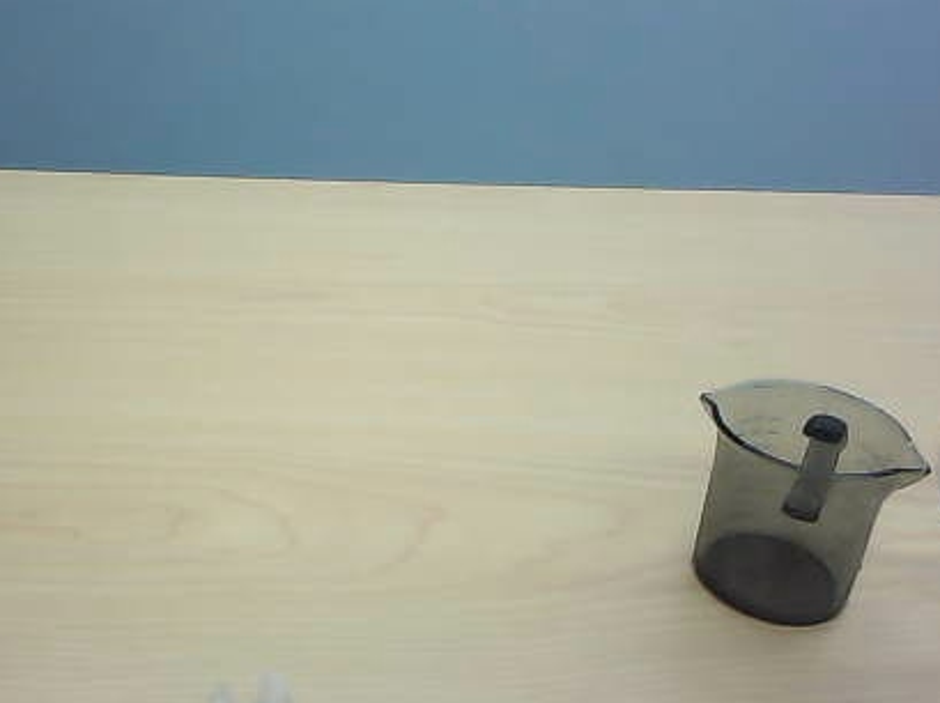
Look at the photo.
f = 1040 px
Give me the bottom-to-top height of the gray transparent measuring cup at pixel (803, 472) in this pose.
It stands 6.3 centimetres high.

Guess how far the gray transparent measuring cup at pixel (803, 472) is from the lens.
Somewhere near 31.1 centimetres.

